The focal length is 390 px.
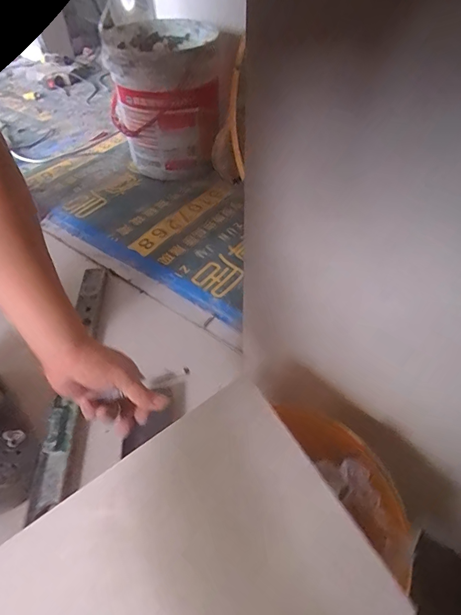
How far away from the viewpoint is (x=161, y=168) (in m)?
1.144

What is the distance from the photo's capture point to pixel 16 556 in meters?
0.363

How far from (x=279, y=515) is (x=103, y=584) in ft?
0.546

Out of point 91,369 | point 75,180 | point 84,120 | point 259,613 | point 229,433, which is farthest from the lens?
point 84,120

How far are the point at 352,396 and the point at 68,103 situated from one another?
1.628 m

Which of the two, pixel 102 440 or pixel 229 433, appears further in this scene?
pixel 102 440

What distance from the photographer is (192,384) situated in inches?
29.59

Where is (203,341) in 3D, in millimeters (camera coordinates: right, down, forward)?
(-55, 69, 808)

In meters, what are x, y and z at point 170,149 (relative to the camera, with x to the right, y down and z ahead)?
(-0.171, -0.452, 1.122)

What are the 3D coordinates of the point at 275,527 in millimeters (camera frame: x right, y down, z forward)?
(38, 189, 337)

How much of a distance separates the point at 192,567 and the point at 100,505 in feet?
0.344

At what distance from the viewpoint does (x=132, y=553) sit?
352mm

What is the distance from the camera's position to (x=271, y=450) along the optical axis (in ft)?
1.193

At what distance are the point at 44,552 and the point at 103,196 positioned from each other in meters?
0.986

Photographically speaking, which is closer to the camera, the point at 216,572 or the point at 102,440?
the point at 216,572

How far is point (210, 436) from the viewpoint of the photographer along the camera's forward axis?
15.18 inches

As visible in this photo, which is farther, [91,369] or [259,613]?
[91,369]

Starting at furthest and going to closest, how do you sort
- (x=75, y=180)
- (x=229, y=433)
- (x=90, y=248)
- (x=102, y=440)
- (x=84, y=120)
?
(x=84, y=120)
(x=75, y=180)
(x=90, y=248)
(x=102, y=440)
(x=229, y=433)

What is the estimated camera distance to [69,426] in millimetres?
682

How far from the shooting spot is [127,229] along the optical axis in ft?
3.392

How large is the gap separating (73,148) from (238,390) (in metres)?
1.297

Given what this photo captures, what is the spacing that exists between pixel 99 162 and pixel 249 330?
99.8 cm

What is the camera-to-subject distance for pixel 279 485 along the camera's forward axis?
349 millimetres
